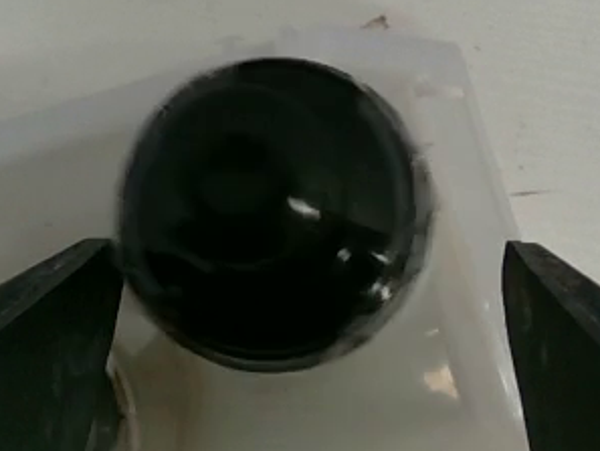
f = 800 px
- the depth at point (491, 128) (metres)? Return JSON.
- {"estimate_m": 0.255}
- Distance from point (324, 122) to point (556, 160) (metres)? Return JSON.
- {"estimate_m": 0.137}
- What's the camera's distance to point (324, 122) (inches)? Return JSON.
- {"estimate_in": 5.5}
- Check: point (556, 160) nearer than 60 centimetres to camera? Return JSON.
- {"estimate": true}
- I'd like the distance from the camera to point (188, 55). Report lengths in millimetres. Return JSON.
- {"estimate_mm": 262}
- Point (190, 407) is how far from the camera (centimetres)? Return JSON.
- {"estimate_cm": 25.1}
